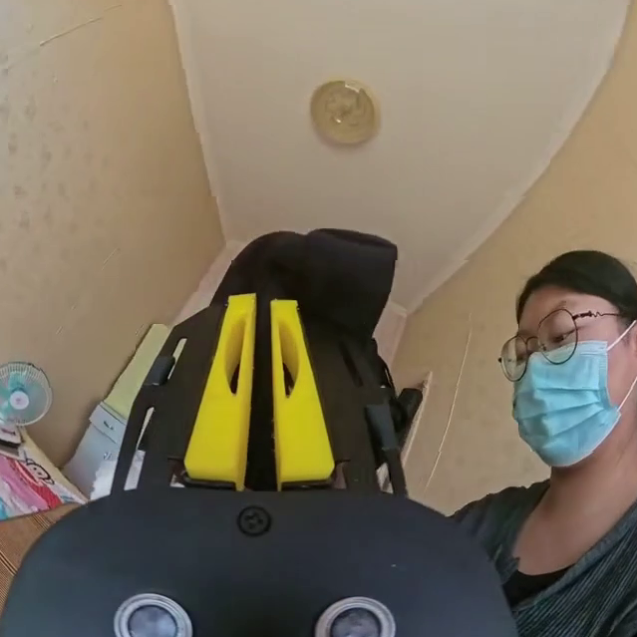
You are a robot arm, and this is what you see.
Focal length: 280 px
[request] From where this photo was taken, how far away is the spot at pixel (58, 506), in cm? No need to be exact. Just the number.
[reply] 73
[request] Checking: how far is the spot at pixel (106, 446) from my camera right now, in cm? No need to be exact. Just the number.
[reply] 177
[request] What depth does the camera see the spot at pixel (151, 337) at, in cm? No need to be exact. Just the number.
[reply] 232
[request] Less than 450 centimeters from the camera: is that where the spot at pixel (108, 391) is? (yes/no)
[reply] yes
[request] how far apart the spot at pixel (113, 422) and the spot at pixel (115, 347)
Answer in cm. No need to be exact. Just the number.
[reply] 66
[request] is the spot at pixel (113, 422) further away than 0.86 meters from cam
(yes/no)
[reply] yes
